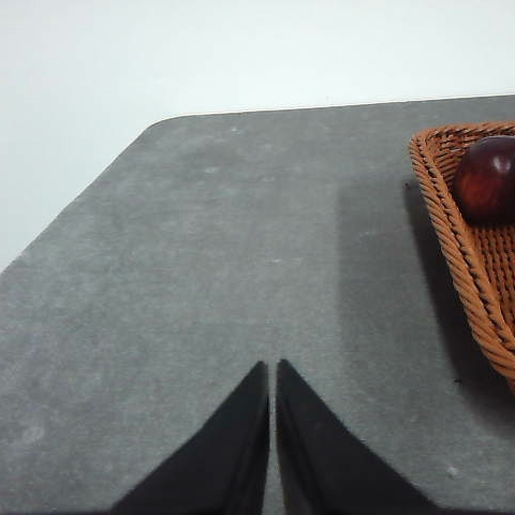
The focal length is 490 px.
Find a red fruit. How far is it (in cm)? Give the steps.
Position in the image: (499, 172)
Opposite edges: (498, 136), (498, 222)
Span in pixels = 222 - 136 = 86 px
Real span: about 6.2 cm
Distance from the camera = focal length * real span / span in pixels = 490 * 6.2 / 86 = 35.3 cm
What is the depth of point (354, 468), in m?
0.076
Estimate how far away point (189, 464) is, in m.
0.078
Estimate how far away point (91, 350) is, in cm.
31.2
